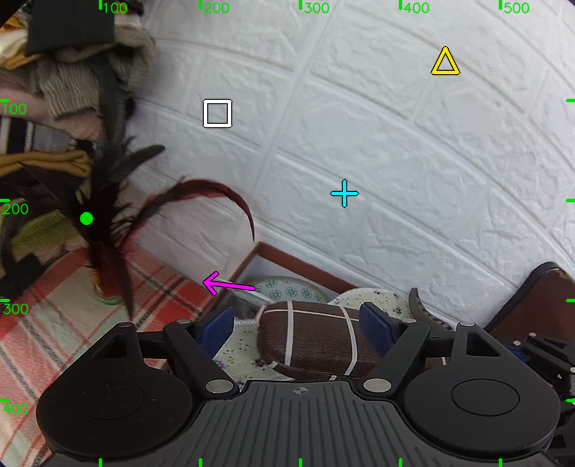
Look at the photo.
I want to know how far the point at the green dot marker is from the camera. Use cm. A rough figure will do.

Approximately 18 cm.

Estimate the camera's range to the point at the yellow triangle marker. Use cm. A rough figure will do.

Approximately 16 cm.

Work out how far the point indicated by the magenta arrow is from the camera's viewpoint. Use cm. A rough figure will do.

Approximately 33 cm.

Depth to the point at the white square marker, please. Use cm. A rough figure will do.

Approximately 23 cm.

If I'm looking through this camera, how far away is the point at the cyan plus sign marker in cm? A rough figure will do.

Approximately 24 cm.

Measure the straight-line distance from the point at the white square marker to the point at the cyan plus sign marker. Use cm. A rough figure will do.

Approximately 15 cm.

